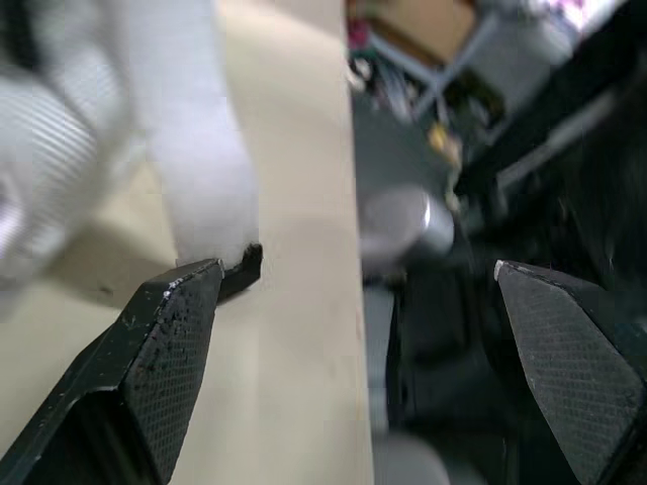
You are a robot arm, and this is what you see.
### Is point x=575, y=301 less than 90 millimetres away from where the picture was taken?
Yes.

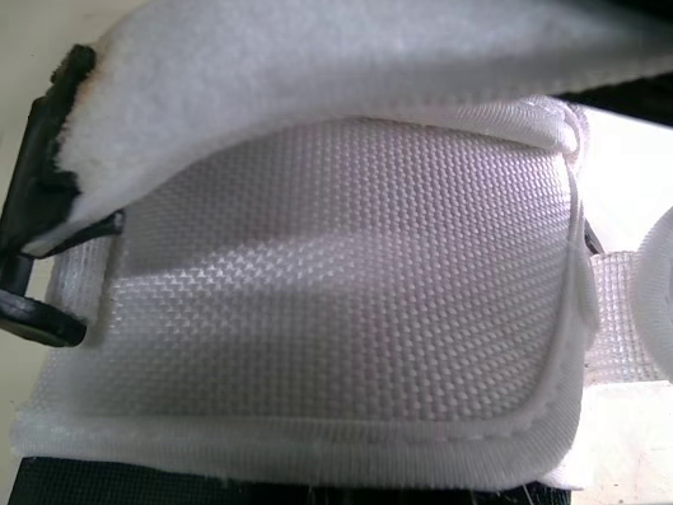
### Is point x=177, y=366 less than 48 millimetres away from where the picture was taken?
No.

